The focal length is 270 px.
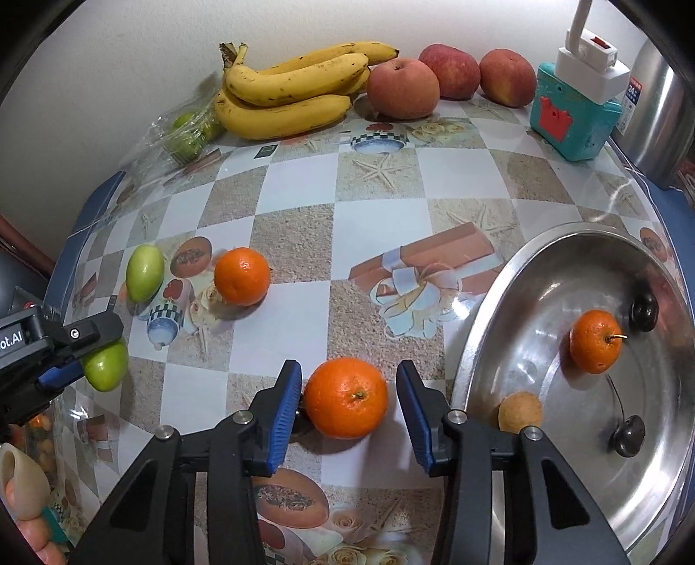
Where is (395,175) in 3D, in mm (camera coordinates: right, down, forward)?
(38, -95, 188)

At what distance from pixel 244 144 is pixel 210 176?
2.26 inches

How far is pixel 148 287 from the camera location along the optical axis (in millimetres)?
182

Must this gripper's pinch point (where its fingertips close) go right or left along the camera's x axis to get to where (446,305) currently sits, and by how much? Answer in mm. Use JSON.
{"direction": "right", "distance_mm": 57}

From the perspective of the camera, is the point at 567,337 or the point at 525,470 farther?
the point at 567,337

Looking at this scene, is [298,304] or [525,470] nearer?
[525,470]

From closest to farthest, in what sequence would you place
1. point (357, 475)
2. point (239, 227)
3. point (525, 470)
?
point (525, 470) → point (357, 475) → point (239, 227)

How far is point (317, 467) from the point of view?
127 mm

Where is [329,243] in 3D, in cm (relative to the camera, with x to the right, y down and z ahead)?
(-1.1, -3.7, 17.7)

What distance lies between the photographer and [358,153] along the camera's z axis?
20.6cm

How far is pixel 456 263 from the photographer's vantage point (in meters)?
0.15

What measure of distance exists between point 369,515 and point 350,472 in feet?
0.10

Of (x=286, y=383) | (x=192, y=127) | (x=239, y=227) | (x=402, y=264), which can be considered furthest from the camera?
(x=192, y=127)

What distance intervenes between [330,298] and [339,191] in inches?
3.42

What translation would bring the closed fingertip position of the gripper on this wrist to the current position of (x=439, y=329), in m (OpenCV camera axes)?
(0.051, -0.019, 0.014)

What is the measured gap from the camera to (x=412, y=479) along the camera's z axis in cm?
11.5

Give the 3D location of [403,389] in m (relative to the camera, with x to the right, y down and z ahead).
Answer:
(0.024, 0.037, 0.104)

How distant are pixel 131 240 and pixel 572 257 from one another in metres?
0.42

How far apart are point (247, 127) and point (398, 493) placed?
13.42 inches

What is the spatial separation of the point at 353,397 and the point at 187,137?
0.34 meters

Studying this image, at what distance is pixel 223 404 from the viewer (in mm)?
151

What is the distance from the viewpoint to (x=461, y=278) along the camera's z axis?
0.15m

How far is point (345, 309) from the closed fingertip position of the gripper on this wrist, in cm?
4.2

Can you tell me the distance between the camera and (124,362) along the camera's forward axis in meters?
0.11

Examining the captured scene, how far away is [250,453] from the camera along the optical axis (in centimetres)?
6.5

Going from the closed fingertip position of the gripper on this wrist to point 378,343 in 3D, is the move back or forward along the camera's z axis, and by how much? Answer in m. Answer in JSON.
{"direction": "forward", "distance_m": 0.018}

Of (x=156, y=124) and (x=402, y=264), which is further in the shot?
(x=156, y=124)
